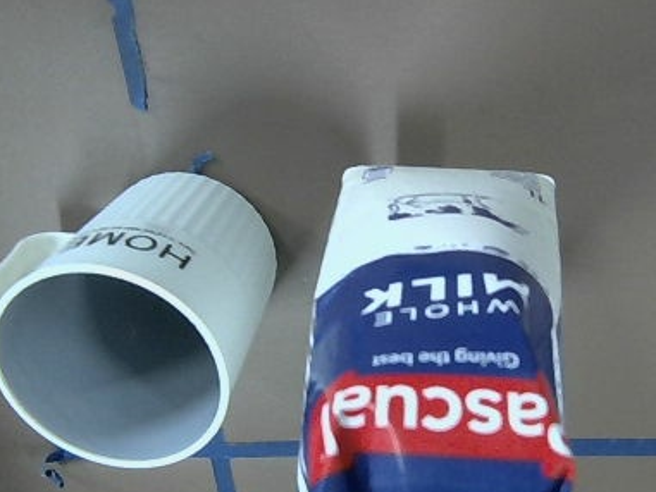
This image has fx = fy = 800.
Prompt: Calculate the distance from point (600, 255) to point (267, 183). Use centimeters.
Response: Straight line: 14.3 cm.

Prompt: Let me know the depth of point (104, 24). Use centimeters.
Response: 32.3 cm.

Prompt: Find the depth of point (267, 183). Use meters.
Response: It's 0.341 m away.

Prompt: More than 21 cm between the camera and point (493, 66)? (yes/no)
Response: Yes

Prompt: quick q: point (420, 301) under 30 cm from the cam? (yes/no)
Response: Yes

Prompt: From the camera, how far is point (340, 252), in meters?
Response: About 0.205 m.

